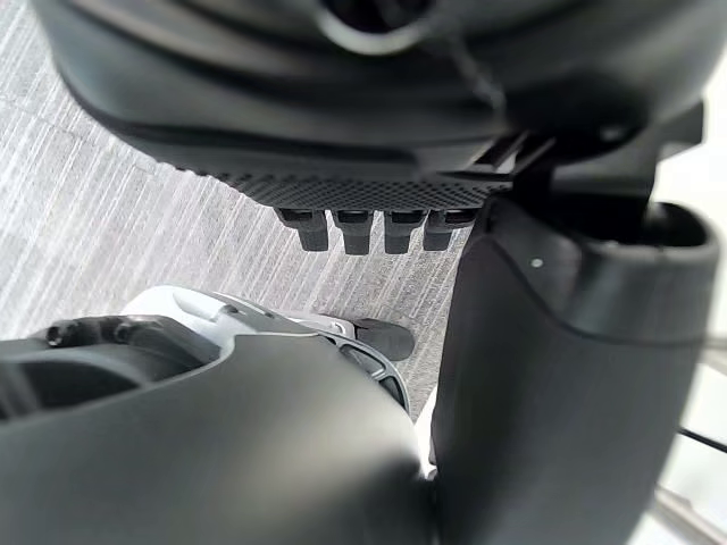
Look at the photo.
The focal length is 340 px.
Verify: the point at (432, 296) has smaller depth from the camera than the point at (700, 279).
Nope.
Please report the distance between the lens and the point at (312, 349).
10.1 centimeters.
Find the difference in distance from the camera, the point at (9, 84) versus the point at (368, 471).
48.3 centimeters.
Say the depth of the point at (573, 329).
4.6 centimeters.
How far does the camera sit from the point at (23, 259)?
57.2 centimeters.
